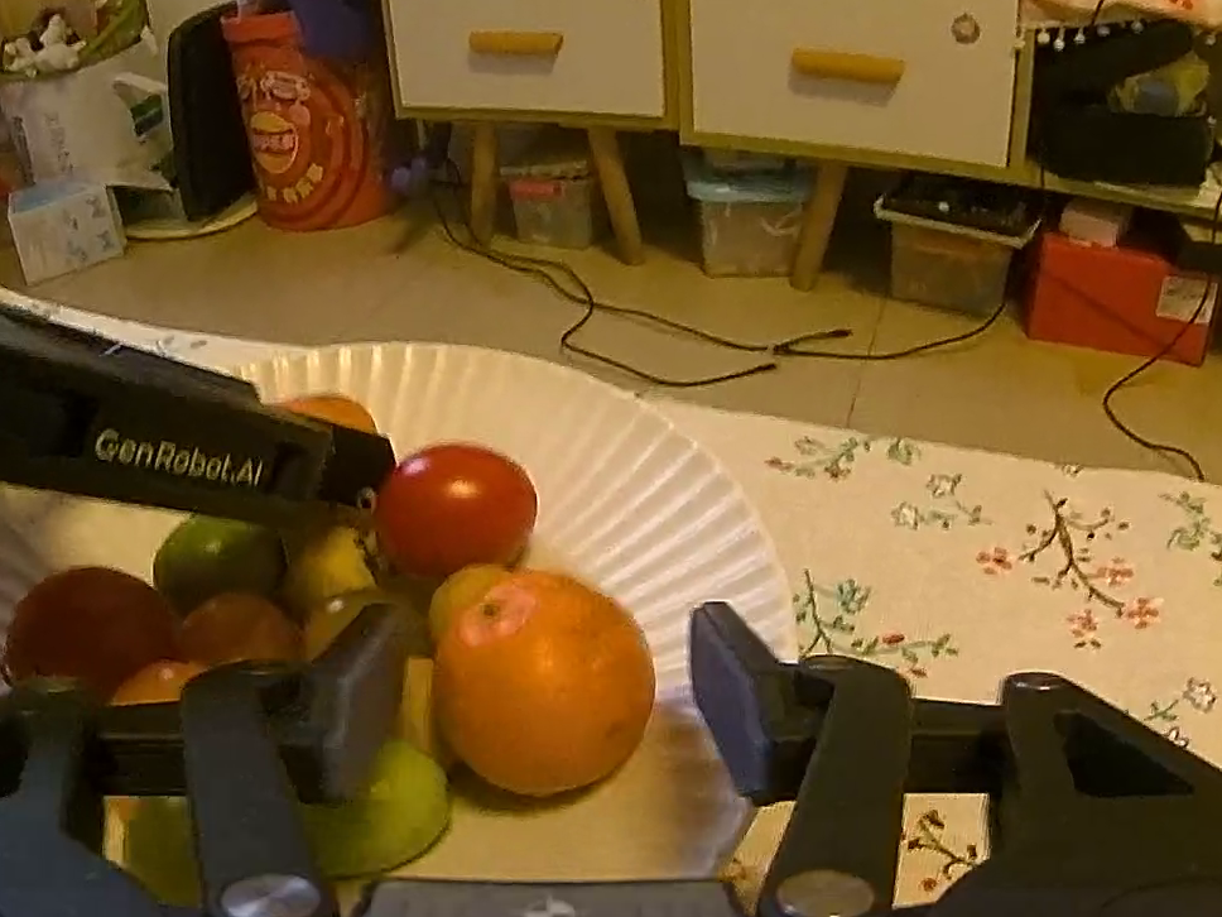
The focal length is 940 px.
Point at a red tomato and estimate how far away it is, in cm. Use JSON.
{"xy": [458, 507], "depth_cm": 21.1}
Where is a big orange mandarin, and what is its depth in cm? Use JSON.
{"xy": [542, 672], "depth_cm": 15.4}
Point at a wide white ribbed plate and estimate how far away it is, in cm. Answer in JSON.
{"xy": [640, 513], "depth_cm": 22.4}
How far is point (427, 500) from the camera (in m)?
0.213
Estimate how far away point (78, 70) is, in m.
1.377
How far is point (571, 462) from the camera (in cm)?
24.3
